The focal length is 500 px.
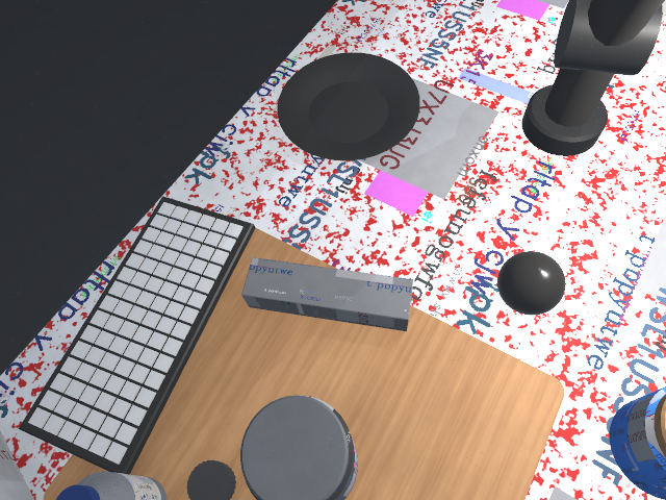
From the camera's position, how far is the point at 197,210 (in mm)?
620

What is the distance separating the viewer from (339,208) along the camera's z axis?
2.043 feet

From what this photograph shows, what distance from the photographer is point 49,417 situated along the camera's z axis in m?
0.517

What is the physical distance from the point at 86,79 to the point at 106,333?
5.315 ft

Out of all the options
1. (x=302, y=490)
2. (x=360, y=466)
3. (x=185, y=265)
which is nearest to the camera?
(x=302, y=490)

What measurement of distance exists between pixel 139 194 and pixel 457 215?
4.097ft

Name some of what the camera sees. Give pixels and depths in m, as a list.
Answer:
- cap (211, 481): 0.470 m
- ball (531, 282): 0.492 m
- plate (349, 106): 0.693 m
- keyboard (138, 336): 0.547 m

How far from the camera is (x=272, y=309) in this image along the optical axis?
563 mm

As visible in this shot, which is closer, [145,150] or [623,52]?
[623,52]

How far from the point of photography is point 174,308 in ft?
1.833

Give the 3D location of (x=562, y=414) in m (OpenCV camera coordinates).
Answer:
(0.227, 0.162, 0.493)

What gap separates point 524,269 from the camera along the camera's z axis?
49.8cm

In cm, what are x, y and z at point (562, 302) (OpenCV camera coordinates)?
(25.0, 5.7, 54.5)

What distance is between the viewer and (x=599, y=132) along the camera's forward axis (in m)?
0.607

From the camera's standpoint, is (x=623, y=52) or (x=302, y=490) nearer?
(x=302, y=490)

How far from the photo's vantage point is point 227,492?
46.5 centimetres

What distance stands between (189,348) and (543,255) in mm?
384

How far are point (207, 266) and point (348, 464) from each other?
11.40 inches
